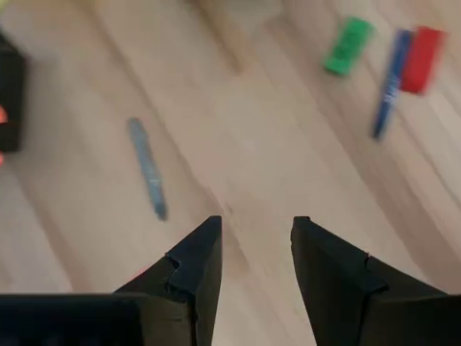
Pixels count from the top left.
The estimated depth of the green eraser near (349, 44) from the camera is 0.244 m.
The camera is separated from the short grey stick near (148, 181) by 0.259 m.
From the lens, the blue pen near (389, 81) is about 0.241 m away.
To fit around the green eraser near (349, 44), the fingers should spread 0.023 m.
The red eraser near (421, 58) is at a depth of 0.238 m.
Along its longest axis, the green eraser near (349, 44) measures 0.050 m.
